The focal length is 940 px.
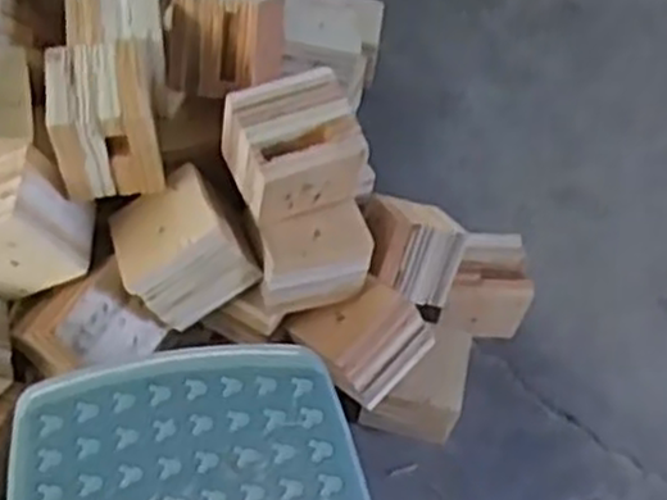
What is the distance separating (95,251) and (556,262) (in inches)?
22.44

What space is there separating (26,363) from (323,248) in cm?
28.1

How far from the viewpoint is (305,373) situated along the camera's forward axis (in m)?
0.654

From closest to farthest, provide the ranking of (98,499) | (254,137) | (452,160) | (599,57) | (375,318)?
1. (98,499)
2. (254,137)
3. (375,318)
4. (452,160)
5. (599,57)

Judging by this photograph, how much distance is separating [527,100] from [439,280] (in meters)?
0.452

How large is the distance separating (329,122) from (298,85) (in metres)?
0.040

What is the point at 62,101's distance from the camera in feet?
2.508

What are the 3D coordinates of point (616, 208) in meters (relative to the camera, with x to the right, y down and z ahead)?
(0.361, -0.053, 1.198)

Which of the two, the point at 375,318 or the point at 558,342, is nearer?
the point at 375,318

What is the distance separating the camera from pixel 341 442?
0.621 m

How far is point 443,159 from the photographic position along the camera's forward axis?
1221 mm

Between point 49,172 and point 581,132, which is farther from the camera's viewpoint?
point 581,132

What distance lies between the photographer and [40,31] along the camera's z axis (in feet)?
2.944

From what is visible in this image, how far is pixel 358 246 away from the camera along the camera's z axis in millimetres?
827

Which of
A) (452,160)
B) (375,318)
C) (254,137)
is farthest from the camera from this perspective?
(452,160)

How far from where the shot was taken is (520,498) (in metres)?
0.942

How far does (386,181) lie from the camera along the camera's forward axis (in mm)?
1175

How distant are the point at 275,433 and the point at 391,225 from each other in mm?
383

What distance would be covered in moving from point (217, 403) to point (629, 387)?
1.867 feet

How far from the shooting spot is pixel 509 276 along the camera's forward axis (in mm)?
1010

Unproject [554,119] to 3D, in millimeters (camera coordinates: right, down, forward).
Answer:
(305, -180, 1295)

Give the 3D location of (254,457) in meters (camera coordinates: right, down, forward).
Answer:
(-0.051, 0.135, 0.609)

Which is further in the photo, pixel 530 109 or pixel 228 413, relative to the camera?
pixel 530 109
